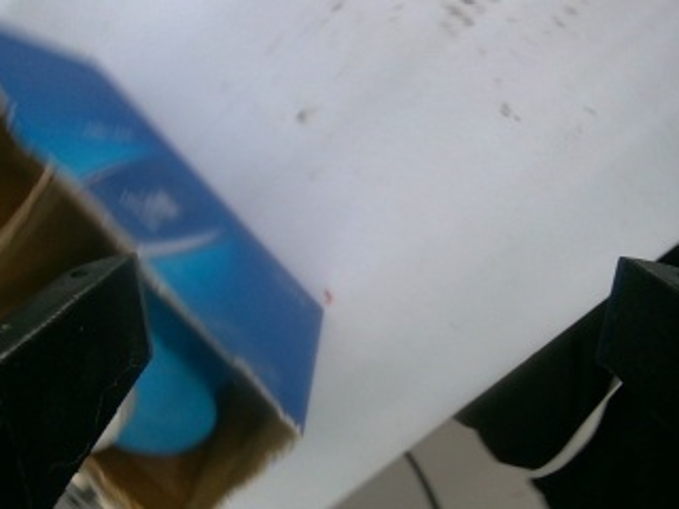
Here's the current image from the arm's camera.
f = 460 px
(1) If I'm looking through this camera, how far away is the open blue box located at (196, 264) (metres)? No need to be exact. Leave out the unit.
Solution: 0.23
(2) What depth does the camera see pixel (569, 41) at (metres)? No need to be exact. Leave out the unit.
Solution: 0.32
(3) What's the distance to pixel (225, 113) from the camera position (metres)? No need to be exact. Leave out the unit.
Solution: 0.33
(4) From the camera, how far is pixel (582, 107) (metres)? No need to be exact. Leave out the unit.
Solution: 0.33
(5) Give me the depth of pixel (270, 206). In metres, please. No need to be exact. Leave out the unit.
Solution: 0.34
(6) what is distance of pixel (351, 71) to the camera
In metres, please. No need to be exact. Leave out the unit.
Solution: 0.32
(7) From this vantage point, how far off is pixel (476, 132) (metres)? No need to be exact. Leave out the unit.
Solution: 0.33
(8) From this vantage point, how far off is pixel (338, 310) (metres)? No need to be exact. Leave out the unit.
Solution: 0.36
